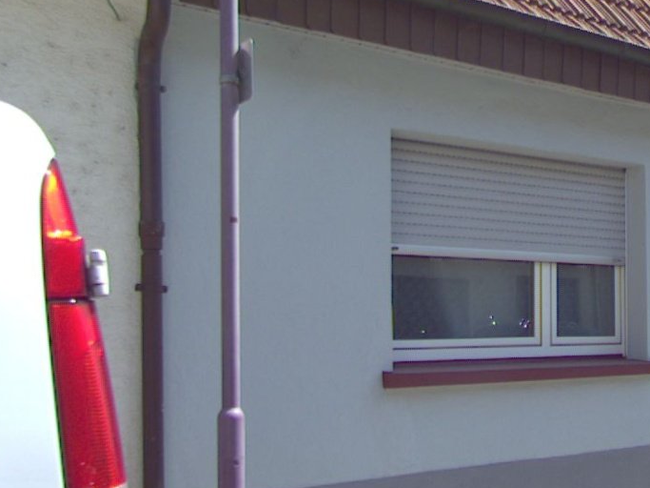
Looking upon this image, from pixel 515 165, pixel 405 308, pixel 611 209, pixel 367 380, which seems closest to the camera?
pixel 367 380

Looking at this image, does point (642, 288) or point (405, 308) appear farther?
point (642, 288)

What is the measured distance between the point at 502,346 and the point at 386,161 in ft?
4.74

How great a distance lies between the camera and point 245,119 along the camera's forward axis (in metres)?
4.92

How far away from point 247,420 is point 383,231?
49.9 inches

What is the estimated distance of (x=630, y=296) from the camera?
6489mm

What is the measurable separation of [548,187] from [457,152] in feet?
2.56

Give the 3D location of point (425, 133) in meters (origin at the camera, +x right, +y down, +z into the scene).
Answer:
(0.60, -0.62, 5.59)

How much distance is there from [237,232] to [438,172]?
1867mm

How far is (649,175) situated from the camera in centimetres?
643

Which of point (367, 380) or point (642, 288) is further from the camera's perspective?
point (642, 288)

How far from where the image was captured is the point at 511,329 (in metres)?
6.29

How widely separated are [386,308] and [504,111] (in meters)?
1.46

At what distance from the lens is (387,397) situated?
5228mm

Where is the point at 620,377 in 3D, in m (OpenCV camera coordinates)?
(1.98, 0.86, 6.11)

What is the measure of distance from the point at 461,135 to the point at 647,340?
79.8 inches

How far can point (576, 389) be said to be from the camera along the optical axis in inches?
233

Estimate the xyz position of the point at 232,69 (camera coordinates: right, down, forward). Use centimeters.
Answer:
(-38, -73, 428)

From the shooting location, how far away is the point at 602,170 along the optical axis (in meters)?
6.41

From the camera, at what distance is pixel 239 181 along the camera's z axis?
4.24 metres

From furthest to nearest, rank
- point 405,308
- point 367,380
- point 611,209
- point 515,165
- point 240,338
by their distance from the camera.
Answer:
1. point 611,209
2. point 515,165
3. point 405,308
4. point 367,380
5. point 240,338

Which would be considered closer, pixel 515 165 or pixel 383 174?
pixel 383 174

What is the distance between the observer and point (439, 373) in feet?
17.3
